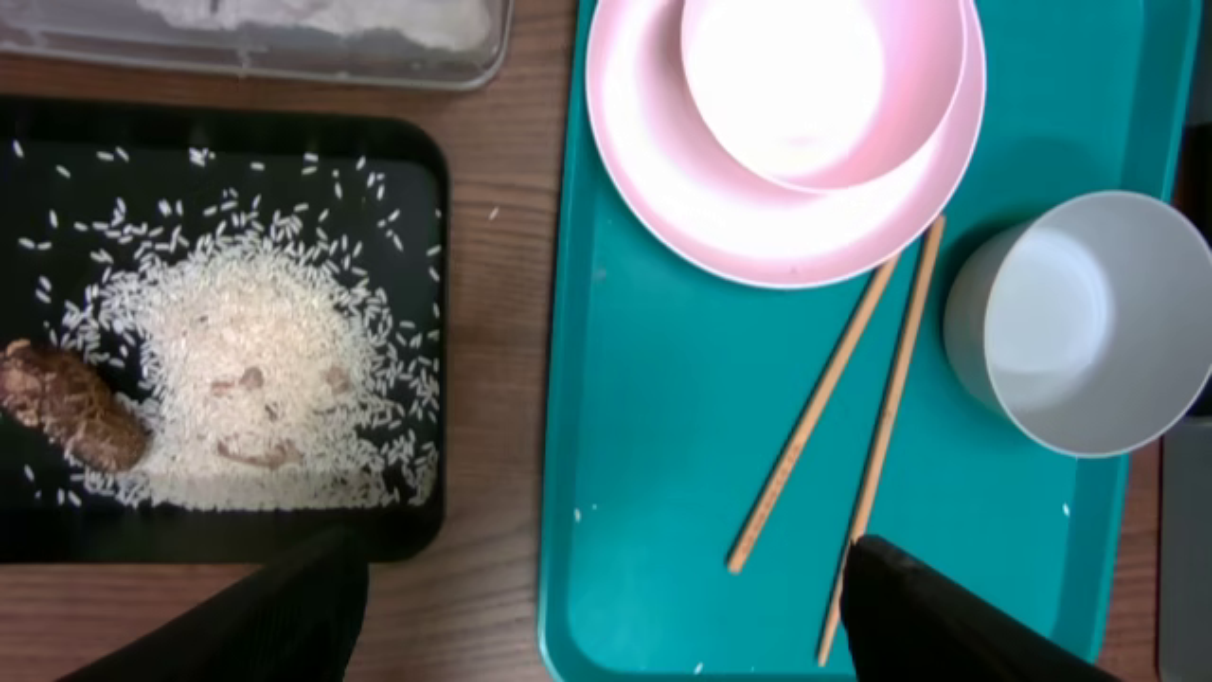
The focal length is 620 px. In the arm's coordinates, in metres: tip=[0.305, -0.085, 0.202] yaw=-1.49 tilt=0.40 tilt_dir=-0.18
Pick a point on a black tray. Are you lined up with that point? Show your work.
Black tray: pixel (409, 171)
Going straight down, the gripper lands at: (561, 384)
Offset right in the image ≈ -0.070 m
Offset up in the image ≈ 0.098 m
Image right, in the arm's axes = (cos(yaw), sin(yaw)) = (cos(-1.49), sin(-1.49)) = (0.081, -0.997)
Image up, in the arm's axes = (-sin(yaw), cos(yaw)) = (0.997, 0.081)
Move = offset right · image right + offset up · image up = -0.070 · (0.081, -0.997) + 0.098 · (0.997, 0.081) = (0.092, 0.078) m
New position = tip + move = (0.305, -0.085) + (0.092, 0.078) = (0.397, -0.007) m
Length of the move = √(0.092² + 0.078²) = 0.121 m
Lined up (within 0.02 m)? 0.121 ≥ 0.02, so no
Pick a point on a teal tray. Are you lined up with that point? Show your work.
Teal tray: pixel (644, 472)
Going straight down, the gripper lands at: (561, 384)
Offset right in the image ≈ 0.041 m
Offset up in the image ≈ -0.046 m
Image right, in the arm's axes = (cos(yaw), sin(yaw)) = (cos(-1.49), sin(-1.49)) = (0.081, -0.997)
Image up, in the arm's axes = (-sin(yaw), cos(yaw)) = (0.997, 0.081)
Move = offset right · image right + offset up · image up = 0.041 · (0.081, -0.997) + (-0.046) · (0.997, 0.081) = (-0.043, -0.045) m
New position = tip + move = (0.305, -0.085) + (-0.043, -0.045) = (0.262, -0.130) m
Length of the move = √((-0.043)² + (-0.045)²) = 0.062 m
Lined up (within 0.02 m)? 0.062 ≥ 0.02, so no
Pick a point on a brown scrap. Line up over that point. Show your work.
Brown scrap: pixel (69, 402)
Going straight down, the gripper lands at: (561, 384)
Offset right in the image ≈ -0.205 m
Offset up in the image ≈ -0.004 m
Image right, in the arm's axes = (cos(yaw), sin(yaw)) = (cos(-1.49), sin(-1.49)) = (0.081, -0.997)
Image up, in the arm's axes = (-sin(yaw), cos(yaw)) = (0.997, 0.081)
Move = offset right · image right + offset up · image up = -0.205 · (0.081, -0.997) + (-0.004) · (0.997, 0.081) = (-0.021, 0.204) m
New position = tip + move = (0.305, -0.085) + (-0.021, 0.204) = (0.284, 0.119) m
Length of the move = √((-0.021)² + 0.204²) = 0.205 m
Already lined up (within 0.02 m)? 0.205 ≥ 0.02, so no
